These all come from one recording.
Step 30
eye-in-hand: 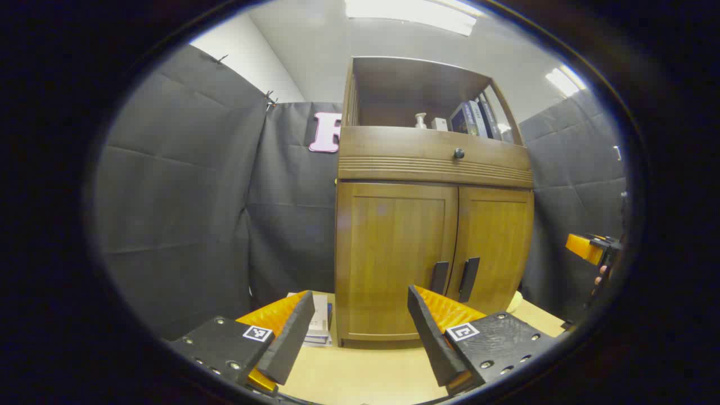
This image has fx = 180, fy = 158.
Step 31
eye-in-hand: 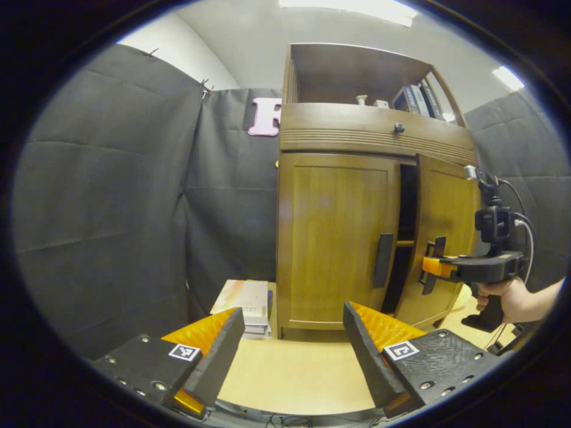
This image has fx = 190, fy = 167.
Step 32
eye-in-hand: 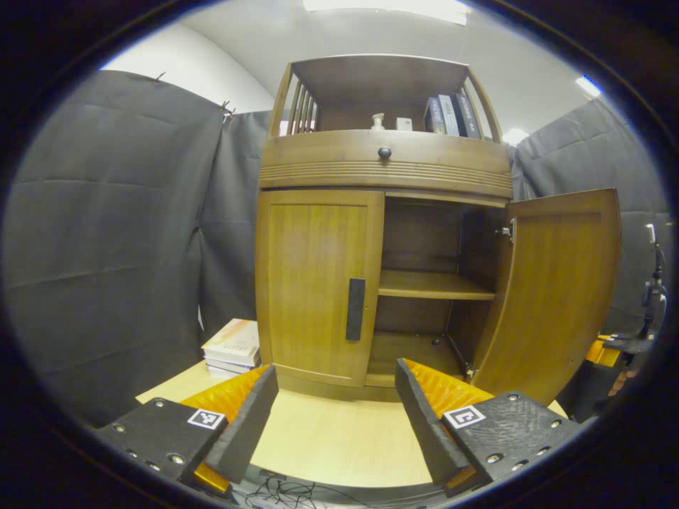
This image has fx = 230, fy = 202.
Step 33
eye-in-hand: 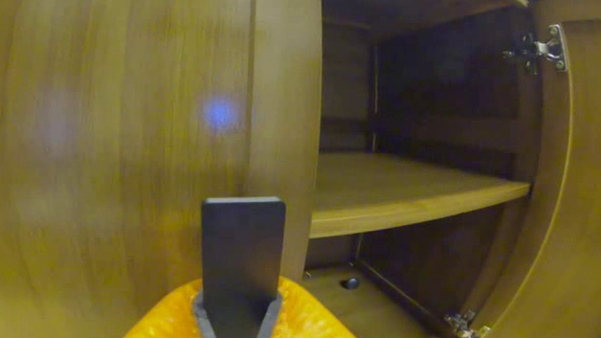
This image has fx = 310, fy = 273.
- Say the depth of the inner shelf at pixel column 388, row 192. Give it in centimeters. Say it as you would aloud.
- Twenty-five centimetres
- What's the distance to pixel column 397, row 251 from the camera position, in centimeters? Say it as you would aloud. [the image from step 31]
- Forty-one centimetres
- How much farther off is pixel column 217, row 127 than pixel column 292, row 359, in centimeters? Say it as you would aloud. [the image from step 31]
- Sixty-two centimetres
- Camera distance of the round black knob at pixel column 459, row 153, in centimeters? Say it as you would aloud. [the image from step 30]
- Thirty-seven centimetres
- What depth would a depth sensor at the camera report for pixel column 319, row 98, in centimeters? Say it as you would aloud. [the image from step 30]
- Two hundred twenty-two centimetres
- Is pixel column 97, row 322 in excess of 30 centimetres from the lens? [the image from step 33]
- No
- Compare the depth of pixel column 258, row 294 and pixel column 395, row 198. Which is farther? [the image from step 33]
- Pixel column 395, row 198
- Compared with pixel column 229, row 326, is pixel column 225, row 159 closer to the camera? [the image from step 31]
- No
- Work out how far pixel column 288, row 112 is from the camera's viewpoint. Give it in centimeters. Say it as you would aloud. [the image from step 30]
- One hundred four centimetres
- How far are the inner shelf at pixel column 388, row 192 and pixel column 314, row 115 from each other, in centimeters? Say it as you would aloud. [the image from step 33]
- Thirteen centimetres
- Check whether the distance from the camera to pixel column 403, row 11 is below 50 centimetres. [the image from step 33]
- Yes
